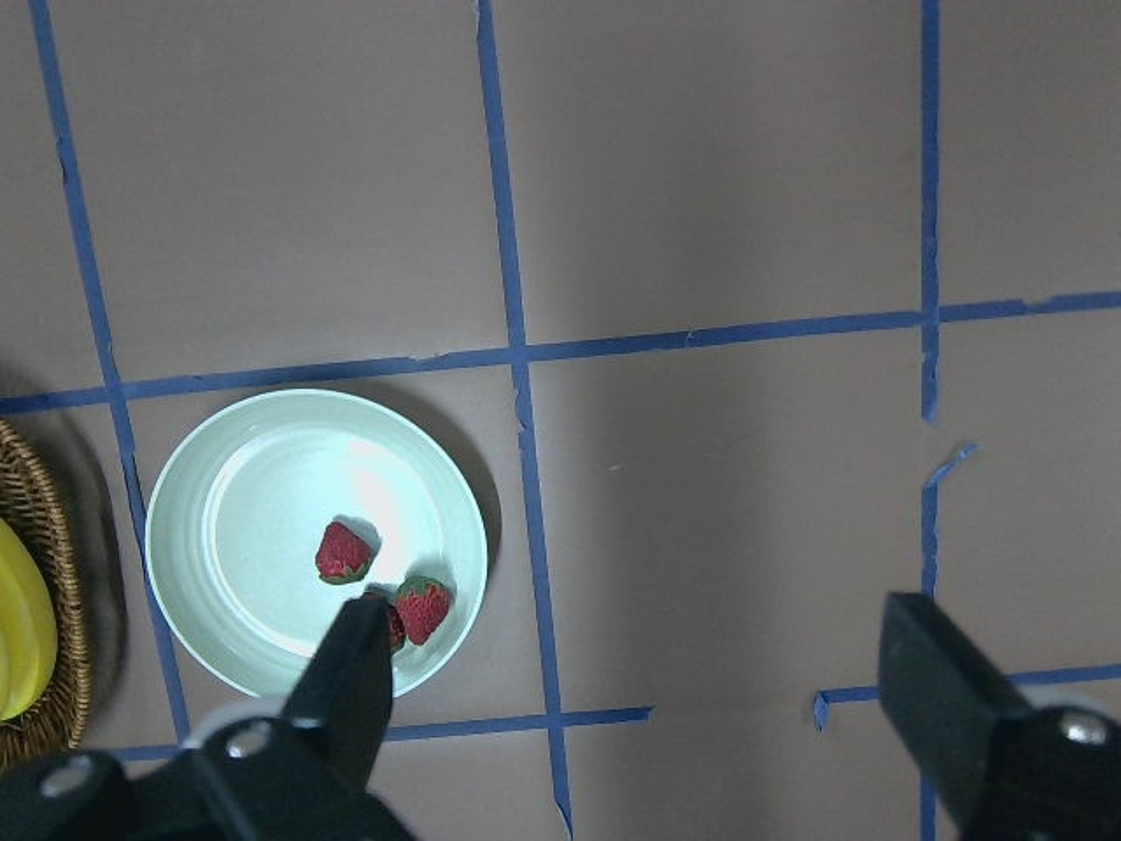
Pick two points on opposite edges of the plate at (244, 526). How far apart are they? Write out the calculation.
True size ≈ 19.8 cm
Opposite edges: (146, 543), (487, 543)
Apparent size = 487 − 146 = 341 px
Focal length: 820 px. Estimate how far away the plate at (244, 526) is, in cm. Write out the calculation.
Depth = focal length × true size ÷ apparent size = 820 × 19.8 ÷ 341 = 47.6 cm
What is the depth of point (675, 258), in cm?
46.5
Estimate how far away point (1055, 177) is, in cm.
45.7
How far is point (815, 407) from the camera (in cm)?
48.3
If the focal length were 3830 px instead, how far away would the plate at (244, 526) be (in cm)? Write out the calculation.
Depth = focal length × true size ÷ apparent size = 3830 × 19.8 ÷ 341 = 222.4 cm
